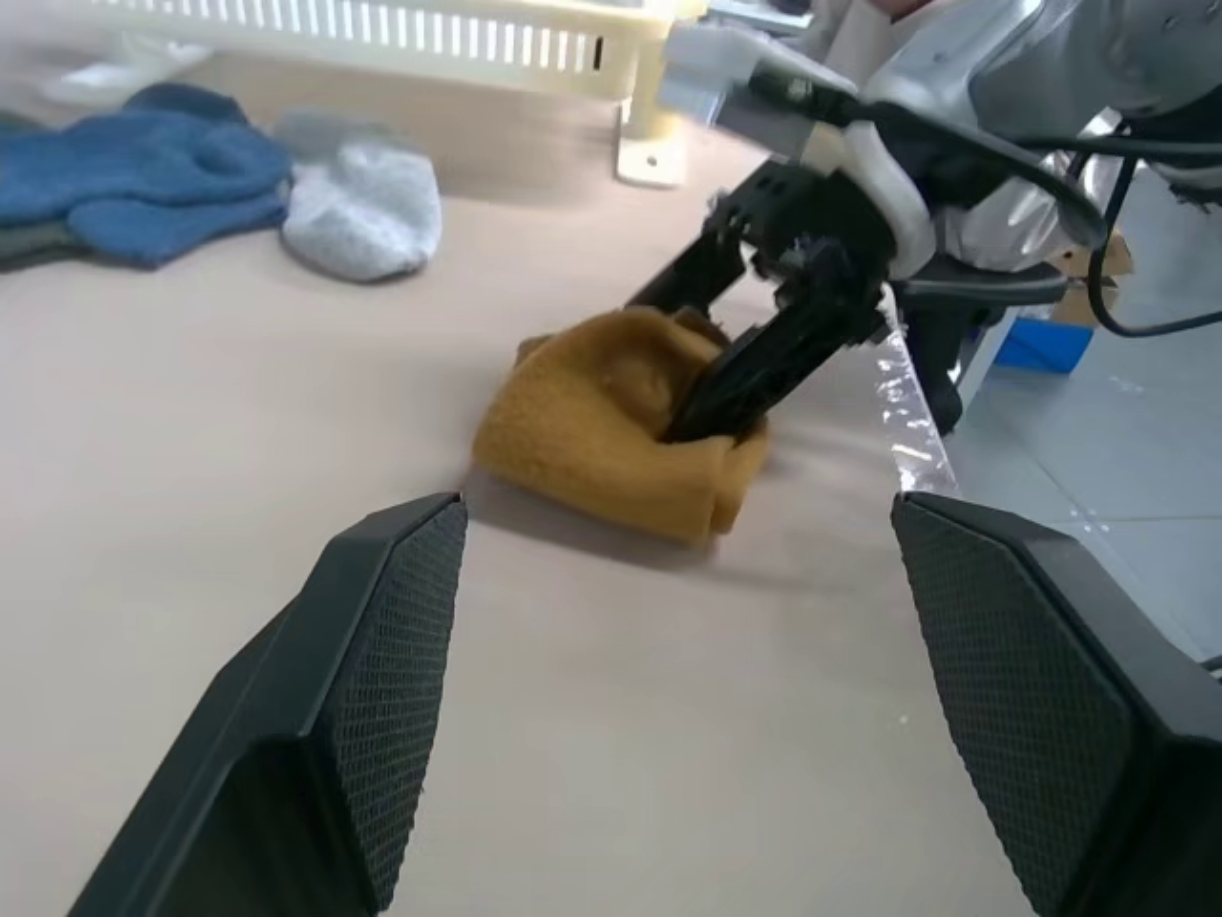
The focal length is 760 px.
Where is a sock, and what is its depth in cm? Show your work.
Pixel: (363, 220)
Opposite edges: (291, 199), (435, 186)
Size in pixels = sqrt((435 - 291)**2 + (199 - 186)**2) = 145 px
True size ~ 6.9 cm
Distance = focal length * true size / size in pixels = 760 * 6.9 / 145 = 36.2 cm
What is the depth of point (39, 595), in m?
0.19
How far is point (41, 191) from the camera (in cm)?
31.8
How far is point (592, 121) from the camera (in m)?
0.52
